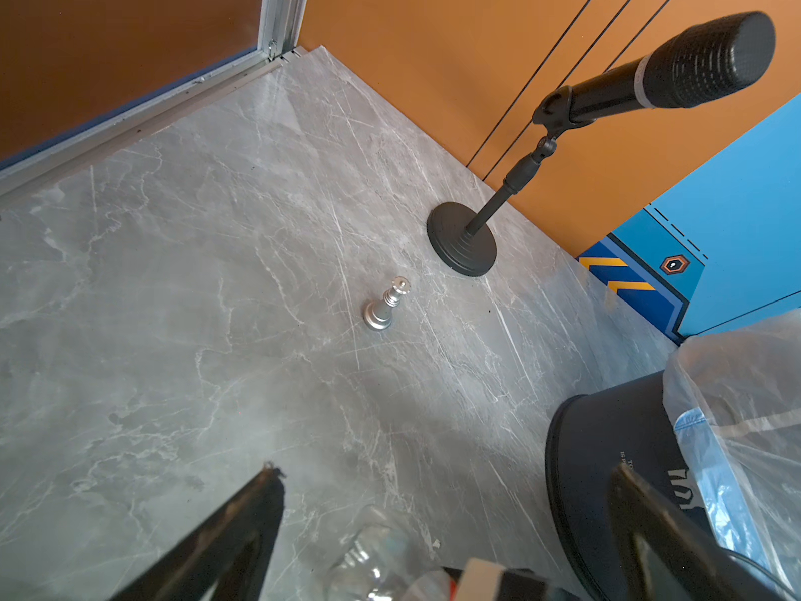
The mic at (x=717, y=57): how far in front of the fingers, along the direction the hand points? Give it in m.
0.170 m.
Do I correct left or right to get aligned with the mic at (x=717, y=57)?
Right.
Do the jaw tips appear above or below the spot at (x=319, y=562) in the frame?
Above.
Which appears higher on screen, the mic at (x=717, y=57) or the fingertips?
The mic at (x=717, y=57).
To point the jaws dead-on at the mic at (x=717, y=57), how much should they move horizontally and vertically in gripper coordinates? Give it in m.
0.161 m to the right, then 0.116 m up.
